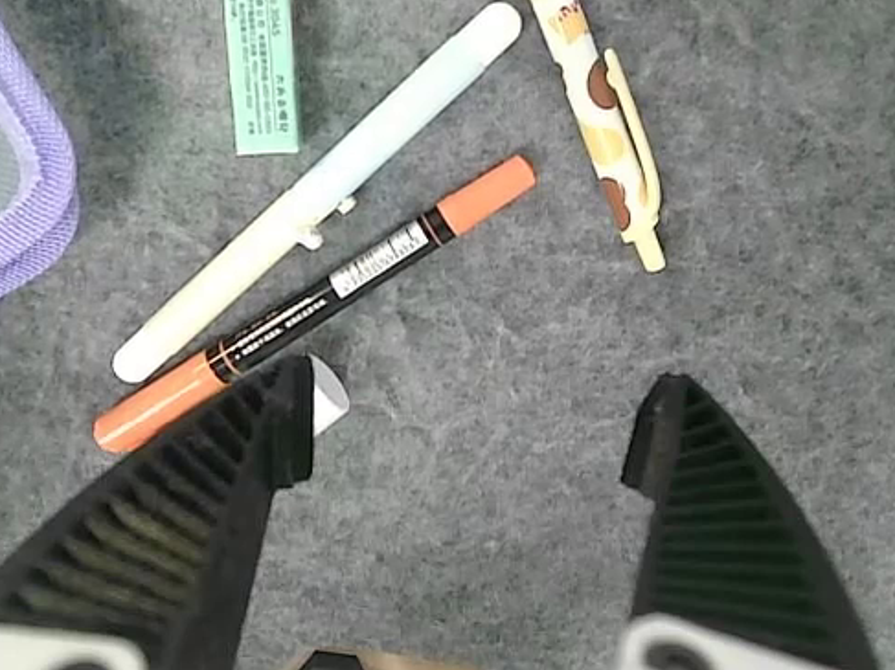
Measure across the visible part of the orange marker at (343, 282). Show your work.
Actual size ~ 14.1 cm
Endpoints: (96, 443), (529, 161)
Apparent size = sqrt((529 - 96)**2 + (443 - 161)**2) = 517 px
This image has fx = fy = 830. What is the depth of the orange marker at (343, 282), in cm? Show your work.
Depth = focal length * actual size / apparent size = 830 * 14.1 / 517 = 22.6 cm
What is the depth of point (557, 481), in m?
0.238
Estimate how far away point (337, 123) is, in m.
0.220
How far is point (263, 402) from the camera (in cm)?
11.6
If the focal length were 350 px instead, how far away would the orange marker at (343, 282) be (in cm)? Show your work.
Depth = focal length * actual size / apparent size = 350 * 14.1 / 517 = 9.5 cm
